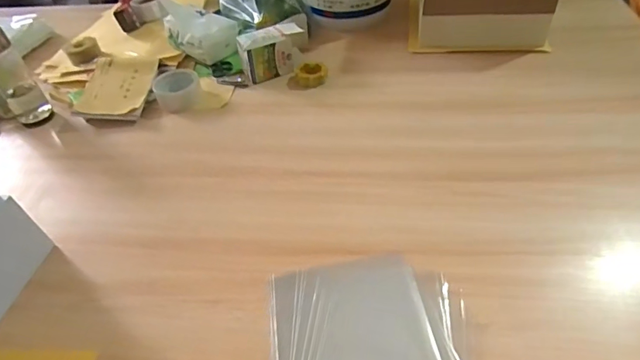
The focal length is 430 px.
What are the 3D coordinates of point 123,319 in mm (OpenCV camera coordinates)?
(-248, 177, 547)

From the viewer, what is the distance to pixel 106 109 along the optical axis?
2.812 feet

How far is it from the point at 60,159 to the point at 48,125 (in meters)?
0.120

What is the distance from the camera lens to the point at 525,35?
0.910 m

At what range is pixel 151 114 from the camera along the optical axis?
0.868 meters

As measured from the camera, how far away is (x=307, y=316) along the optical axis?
0.532 meters

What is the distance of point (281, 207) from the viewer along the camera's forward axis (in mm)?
698

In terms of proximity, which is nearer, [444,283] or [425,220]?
[444,283]

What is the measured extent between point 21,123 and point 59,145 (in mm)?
138

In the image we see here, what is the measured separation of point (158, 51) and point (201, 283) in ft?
2.036

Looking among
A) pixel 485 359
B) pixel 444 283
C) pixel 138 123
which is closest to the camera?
pixel 485 359

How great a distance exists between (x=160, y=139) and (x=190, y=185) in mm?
146

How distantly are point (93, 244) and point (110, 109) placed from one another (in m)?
0.325

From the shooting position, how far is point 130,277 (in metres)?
0.606

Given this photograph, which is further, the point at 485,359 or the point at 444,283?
the point at 444,283

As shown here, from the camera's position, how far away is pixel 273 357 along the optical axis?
505mm

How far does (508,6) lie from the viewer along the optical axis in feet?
2.906

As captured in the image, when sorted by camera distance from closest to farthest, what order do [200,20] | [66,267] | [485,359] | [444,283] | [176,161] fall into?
[485,359], [444,283], [66,267], [176,161], [200,20]

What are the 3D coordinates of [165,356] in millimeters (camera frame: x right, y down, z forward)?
(-182, 209, 512)

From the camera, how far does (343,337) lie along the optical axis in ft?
1.669

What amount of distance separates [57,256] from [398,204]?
20.37 inches

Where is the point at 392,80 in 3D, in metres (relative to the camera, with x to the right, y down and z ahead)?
(0.151, -0.207, 0.903)

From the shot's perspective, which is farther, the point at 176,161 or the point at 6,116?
the point at 6,116
